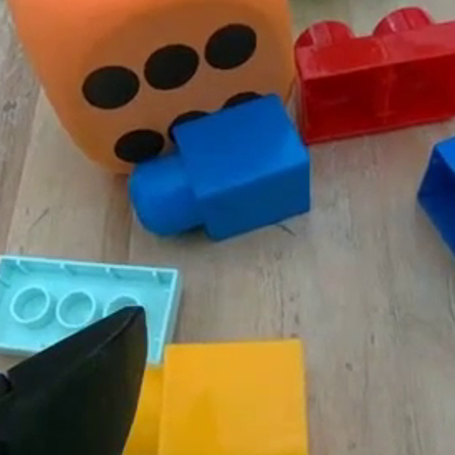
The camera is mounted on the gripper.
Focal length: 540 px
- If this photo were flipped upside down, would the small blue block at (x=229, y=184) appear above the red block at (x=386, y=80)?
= yes
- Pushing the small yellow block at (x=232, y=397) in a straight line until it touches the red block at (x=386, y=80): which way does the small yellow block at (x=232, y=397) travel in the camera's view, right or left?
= right
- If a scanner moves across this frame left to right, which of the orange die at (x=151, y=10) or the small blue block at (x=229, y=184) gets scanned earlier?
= the orange die
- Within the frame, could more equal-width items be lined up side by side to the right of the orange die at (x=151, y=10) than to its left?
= yes
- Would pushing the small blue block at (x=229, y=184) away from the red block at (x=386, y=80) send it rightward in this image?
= no
